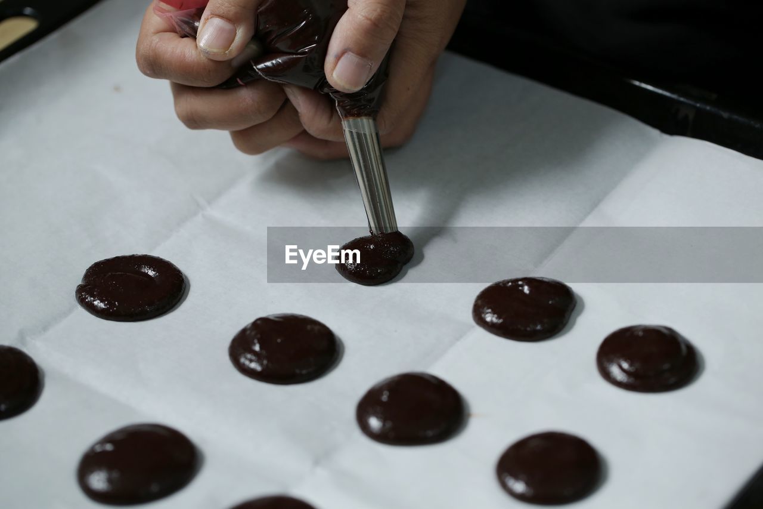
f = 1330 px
**Question:** How far does the camera sit from the freshly piped chocolate dollop near (136,465)? Give it in centimeters. Number only.
**Answer:** 35.5

**Question:** How far off is the stainless steel nozzle from whoever took this picture? Give it in centimeters. Number only.
**Answer:** 42.1

**Question:** I'm curious how long the freshly piped chocolate dollop near (136,465) is. Give it in centimeters. Number only.
**Answer:** 3.3

**Question:** Measure the stainless steel nozzle near (371,172) to the freshly piped chocolate dollop near (136,465), straight line. Give it in centimeters. Number only.
**Answer:** 12.2

